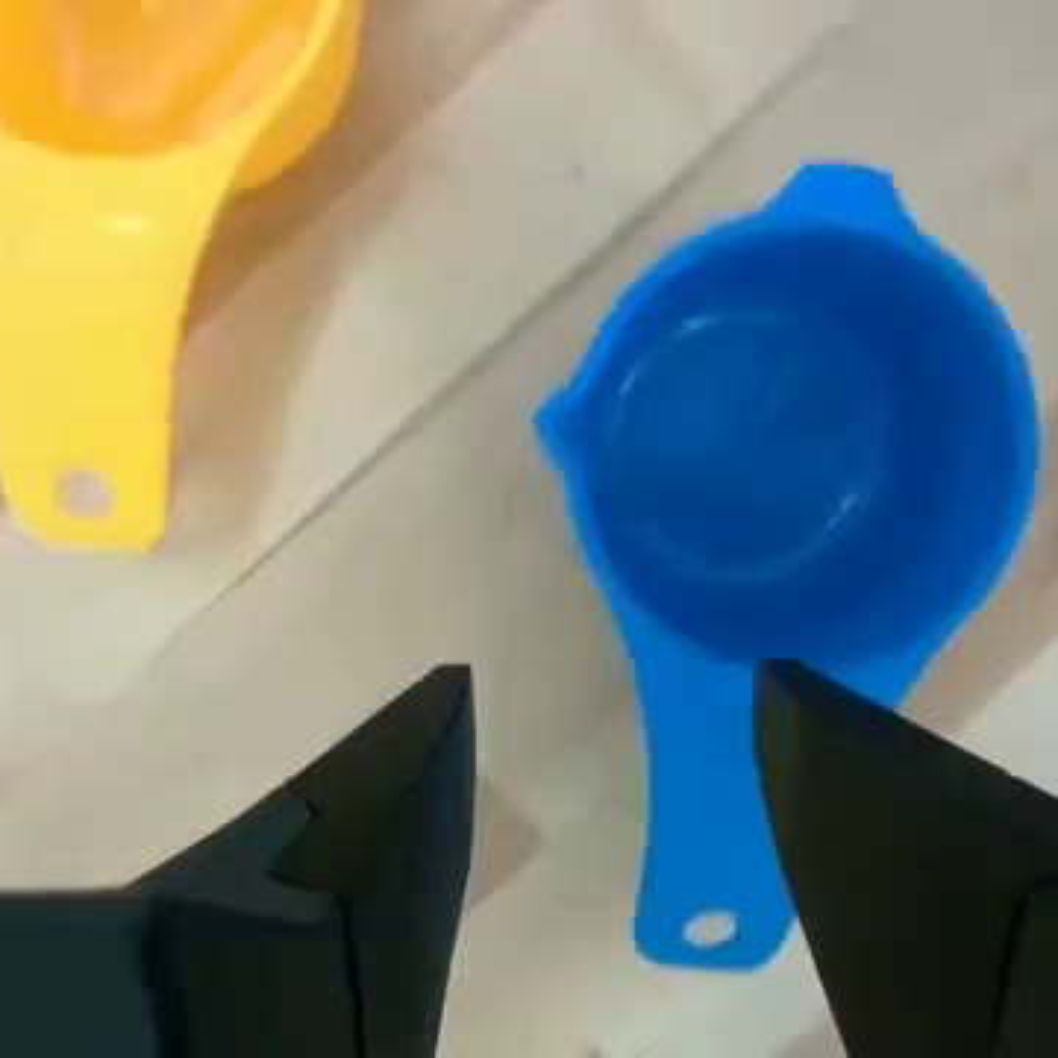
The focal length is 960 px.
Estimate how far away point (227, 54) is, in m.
0.19
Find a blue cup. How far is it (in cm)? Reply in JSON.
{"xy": [806, 442], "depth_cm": 20.4}
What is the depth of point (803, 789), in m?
0.09
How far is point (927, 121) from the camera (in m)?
0.20
